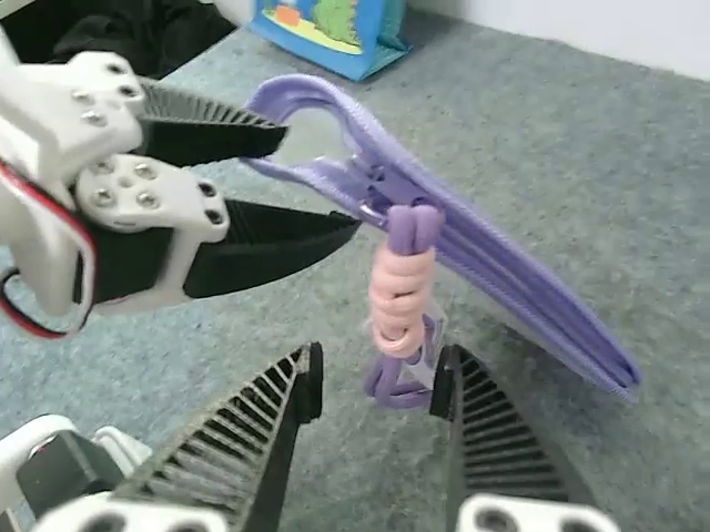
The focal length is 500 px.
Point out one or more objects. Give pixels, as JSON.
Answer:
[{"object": "pull cord", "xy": [399, 300]}]

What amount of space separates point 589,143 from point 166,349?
1.202 feet

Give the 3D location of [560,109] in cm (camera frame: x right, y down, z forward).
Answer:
(17.1, -13.8, 43.9)

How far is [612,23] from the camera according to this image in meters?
0.451

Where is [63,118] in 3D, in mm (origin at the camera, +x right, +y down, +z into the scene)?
(-77, -38, 129)

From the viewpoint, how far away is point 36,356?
389mm

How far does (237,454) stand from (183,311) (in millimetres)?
315

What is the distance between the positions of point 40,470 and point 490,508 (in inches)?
7.63

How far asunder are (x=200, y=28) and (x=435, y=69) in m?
0.609

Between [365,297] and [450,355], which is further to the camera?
[365,297]

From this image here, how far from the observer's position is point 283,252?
0.164m

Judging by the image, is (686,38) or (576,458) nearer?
(576,458)

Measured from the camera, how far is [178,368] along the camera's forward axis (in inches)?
13.99

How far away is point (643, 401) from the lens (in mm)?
278

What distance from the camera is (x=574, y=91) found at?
450 mm

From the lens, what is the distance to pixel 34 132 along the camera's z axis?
12.1cm

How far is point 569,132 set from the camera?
42.0 centimetres

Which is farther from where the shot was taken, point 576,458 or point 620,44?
point 620,44
